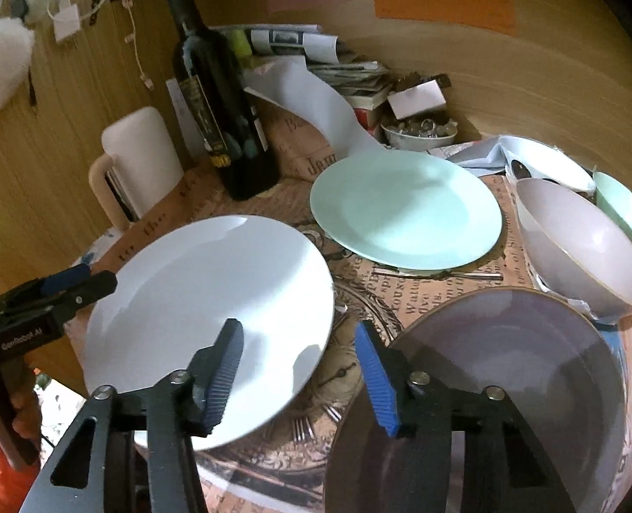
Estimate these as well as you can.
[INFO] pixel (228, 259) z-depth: 0.22m
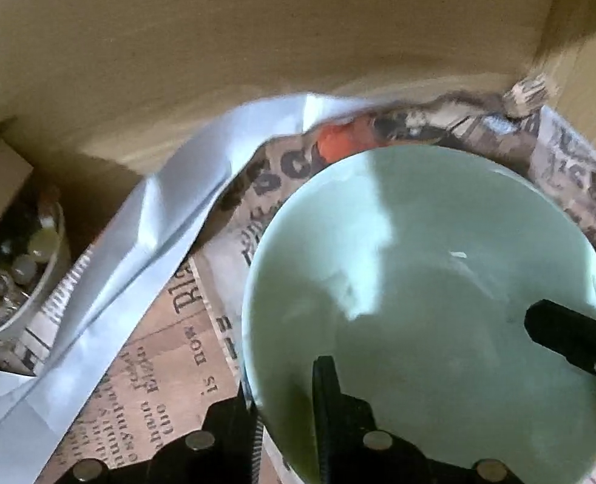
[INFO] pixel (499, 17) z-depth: 0.24m
